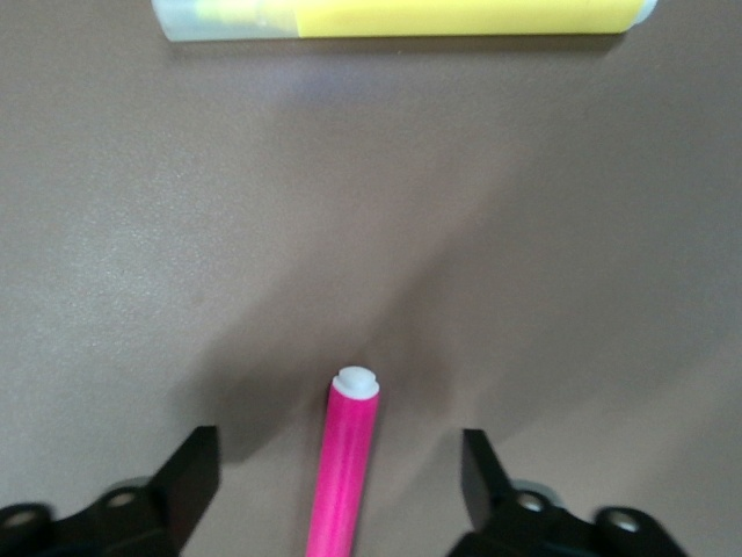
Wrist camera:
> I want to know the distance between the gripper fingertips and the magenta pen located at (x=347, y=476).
Roughly 16mm.
